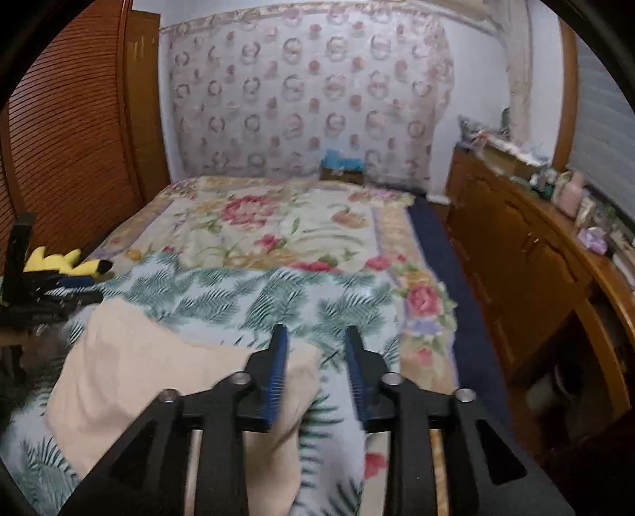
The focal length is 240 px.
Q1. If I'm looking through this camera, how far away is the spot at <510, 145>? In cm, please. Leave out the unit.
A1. 105.5

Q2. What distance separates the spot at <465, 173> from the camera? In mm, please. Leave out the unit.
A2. 1410

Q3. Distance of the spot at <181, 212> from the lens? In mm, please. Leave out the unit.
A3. 978

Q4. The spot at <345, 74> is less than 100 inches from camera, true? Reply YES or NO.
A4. YES

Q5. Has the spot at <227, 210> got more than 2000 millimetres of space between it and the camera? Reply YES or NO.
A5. NO

